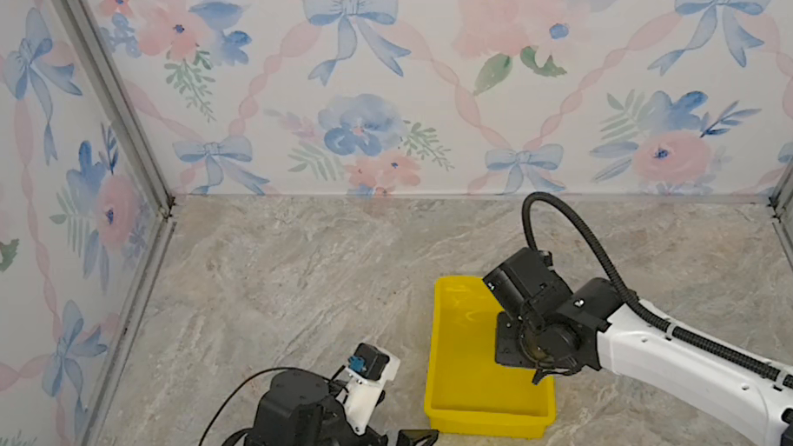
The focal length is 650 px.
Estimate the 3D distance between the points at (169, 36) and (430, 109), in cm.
42.6
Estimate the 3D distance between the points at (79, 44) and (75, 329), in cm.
42.6
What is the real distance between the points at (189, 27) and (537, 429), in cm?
79.6
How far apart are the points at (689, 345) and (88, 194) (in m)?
0.92
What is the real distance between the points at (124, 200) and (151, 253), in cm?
11.3
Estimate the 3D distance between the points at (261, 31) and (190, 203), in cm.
38.9
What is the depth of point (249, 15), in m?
0.98
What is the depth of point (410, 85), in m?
1.07
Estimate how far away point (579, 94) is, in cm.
109.1
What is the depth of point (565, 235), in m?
1.18
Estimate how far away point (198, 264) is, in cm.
112.9
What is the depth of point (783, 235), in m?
1.22
